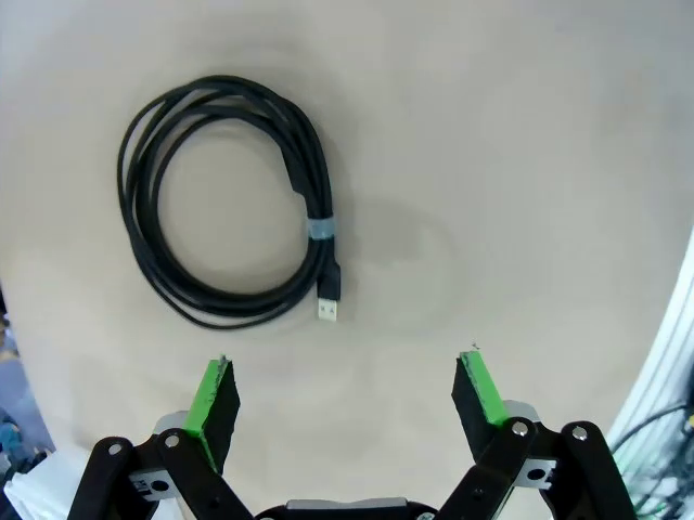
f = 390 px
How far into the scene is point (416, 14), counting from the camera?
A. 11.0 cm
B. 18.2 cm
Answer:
B
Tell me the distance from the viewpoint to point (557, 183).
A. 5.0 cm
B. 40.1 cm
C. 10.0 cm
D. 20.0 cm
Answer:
D
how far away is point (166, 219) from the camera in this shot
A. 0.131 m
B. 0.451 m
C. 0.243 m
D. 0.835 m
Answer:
C
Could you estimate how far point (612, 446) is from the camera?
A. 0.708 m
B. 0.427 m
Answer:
B
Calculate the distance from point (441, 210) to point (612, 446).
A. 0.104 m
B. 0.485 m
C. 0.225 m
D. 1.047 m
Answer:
B
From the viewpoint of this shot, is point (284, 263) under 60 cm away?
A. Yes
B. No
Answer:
A
